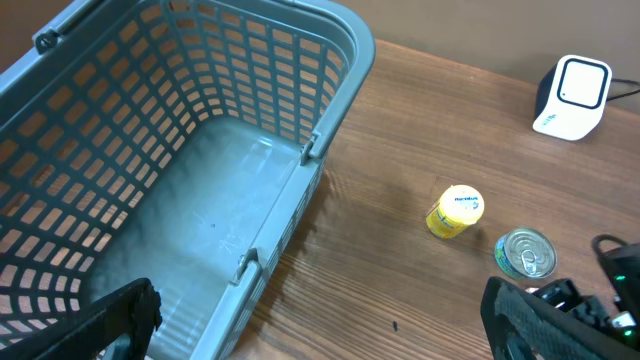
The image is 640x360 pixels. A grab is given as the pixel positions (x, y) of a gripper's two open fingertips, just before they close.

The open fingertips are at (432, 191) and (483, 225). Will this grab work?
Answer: Yes

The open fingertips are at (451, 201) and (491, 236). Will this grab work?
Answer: No

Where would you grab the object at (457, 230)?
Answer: [[435, 191], [477, 230]]

